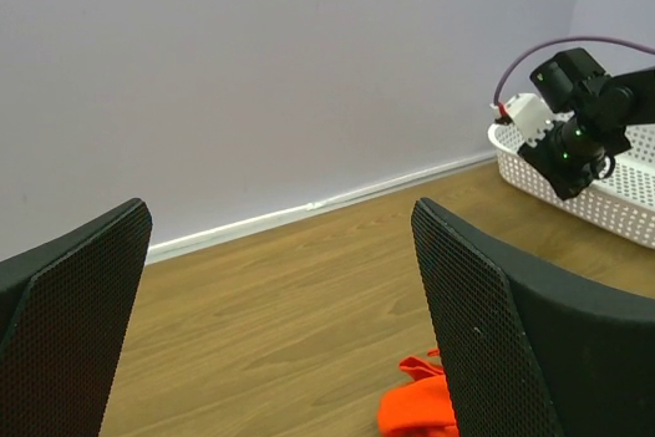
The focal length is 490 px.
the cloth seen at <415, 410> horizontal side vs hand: Right.
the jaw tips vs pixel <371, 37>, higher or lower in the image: Lower.
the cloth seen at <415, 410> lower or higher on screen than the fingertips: Lower.
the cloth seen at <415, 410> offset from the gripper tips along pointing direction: 0.01 meters.
